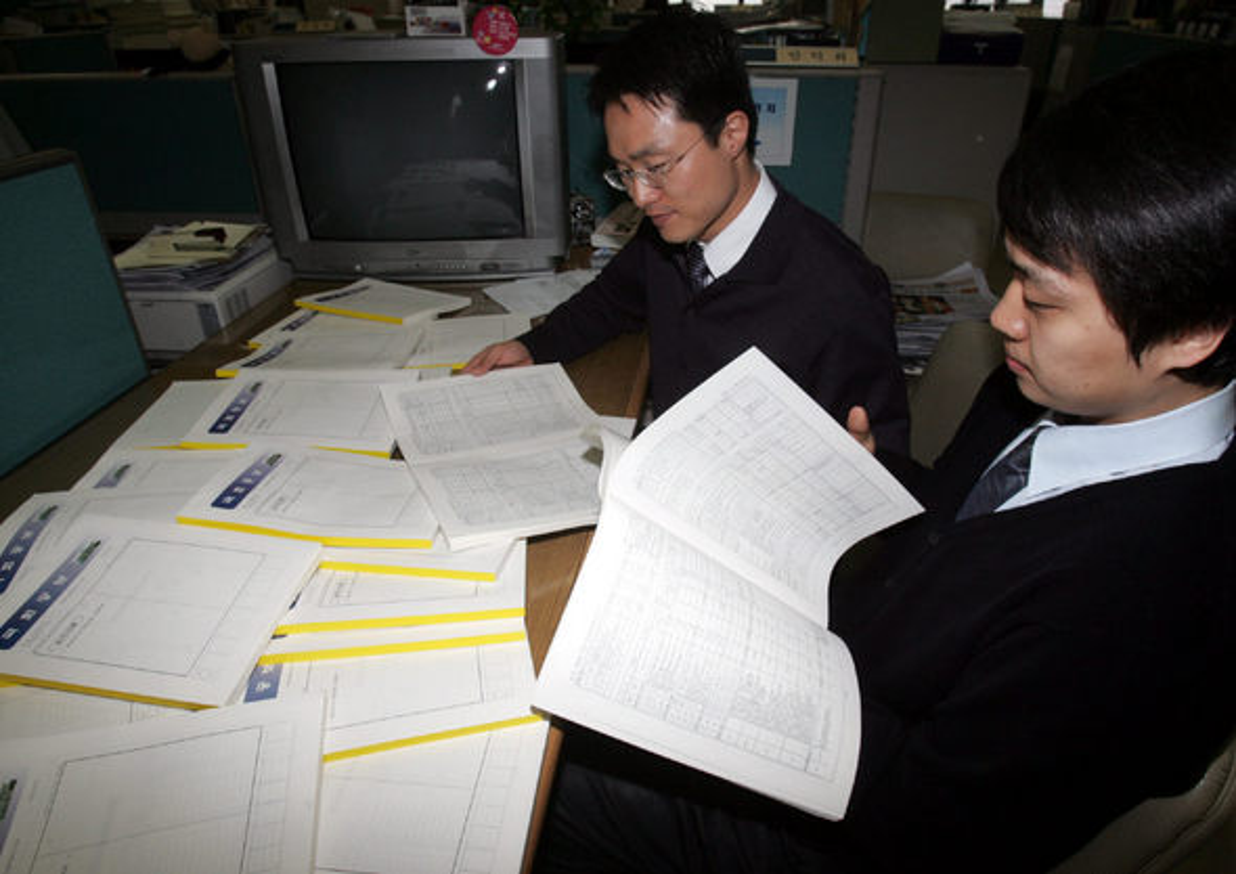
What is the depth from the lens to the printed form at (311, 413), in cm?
107.3
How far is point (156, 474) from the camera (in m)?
0.958
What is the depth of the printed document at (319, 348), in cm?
129.3
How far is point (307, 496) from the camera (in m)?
0.873
